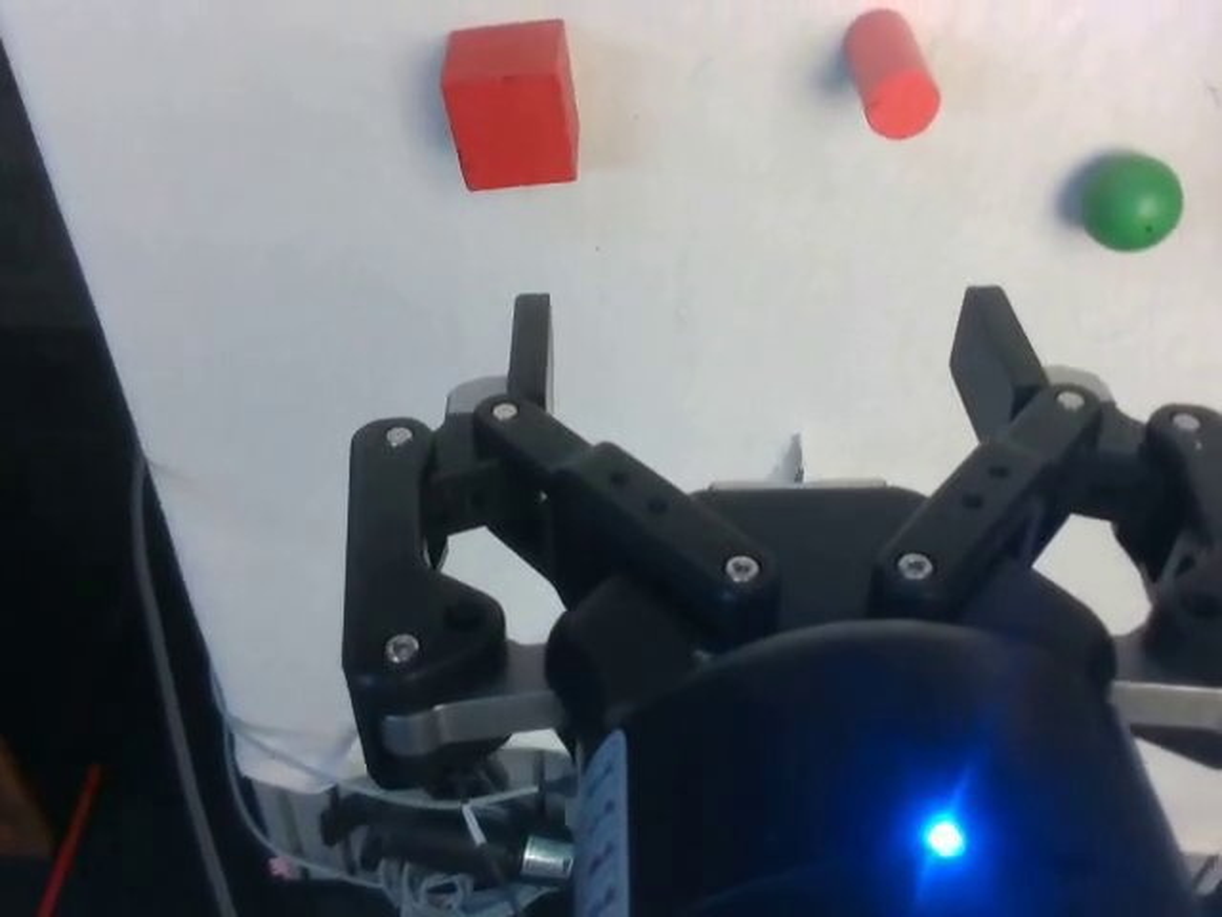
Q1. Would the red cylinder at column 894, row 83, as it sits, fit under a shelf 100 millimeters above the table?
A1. Yes.

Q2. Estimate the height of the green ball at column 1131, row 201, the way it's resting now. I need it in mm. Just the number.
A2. 38

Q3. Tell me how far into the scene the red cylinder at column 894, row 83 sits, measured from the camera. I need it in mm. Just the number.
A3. 456

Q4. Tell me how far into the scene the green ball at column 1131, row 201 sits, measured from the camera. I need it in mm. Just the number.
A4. 520

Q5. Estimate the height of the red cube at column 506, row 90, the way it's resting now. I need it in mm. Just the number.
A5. 52

